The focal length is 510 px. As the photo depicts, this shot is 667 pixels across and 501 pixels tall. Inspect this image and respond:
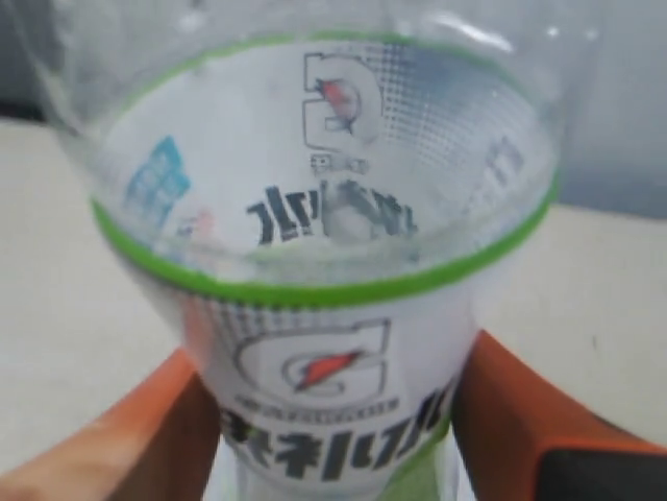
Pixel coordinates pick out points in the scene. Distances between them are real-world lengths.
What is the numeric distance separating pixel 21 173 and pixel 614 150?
0.640 meters

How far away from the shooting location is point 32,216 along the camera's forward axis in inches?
20.78

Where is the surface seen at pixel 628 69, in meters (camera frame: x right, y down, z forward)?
(0.269, -0.145, 0.469)

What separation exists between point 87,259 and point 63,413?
0.163 metres

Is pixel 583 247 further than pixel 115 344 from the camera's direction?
Yes

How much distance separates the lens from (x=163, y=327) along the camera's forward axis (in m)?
0.425

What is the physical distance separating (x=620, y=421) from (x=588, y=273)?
15.5cm

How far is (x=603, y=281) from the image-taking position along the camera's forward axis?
1.587 ft

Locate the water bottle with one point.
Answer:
[334, 303]

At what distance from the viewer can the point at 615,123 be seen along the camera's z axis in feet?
1.662

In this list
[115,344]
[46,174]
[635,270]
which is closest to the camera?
[115,344]

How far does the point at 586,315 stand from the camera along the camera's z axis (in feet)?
1.477

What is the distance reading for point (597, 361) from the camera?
1.357 ft

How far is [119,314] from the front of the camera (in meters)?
0.434

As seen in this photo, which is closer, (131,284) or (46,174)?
(131,284)

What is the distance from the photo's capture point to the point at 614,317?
0.449 m

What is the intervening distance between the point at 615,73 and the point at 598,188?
0.433 ft

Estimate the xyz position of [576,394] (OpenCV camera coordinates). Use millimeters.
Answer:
(184, 123, 390)
